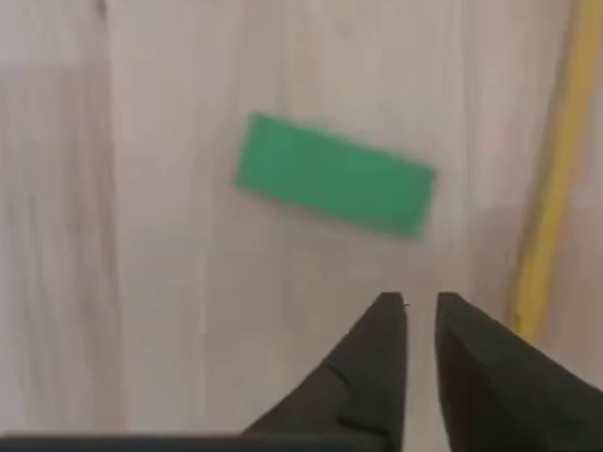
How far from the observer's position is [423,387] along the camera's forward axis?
5.74 inches

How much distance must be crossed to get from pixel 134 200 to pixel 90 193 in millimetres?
12

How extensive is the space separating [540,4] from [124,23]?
0.11 metres

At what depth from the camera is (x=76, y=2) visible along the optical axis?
156 millimetres

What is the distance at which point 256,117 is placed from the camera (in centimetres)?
14.8

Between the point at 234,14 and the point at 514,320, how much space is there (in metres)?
0.11

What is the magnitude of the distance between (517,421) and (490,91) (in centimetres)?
9.9

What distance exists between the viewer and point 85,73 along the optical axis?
6.16 inches

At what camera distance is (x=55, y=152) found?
0.16m

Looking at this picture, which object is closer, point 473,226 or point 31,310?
point 473,226

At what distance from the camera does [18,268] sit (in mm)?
163

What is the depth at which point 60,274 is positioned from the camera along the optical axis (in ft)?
0.53

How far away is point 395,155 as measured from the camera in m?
0.14

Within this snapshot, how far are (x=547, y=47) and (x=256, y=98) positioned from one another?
0.252ft

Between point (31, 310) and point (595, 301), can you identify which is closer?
point (595, 301)

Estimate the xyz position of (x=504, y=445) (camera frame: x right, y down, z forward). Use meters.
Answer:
(0.026, 0.028, 0.069)

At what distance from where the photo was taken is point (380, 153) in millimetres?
142

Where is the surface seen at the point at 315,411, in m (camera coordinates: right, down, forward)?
(0.002, 0.020, 0.061)

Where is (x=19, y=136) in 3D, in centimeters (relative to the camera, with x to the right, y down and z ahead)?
(-7.5, -2.4, 16.0)

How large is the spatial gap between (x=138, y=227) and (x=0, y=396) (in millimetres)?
62
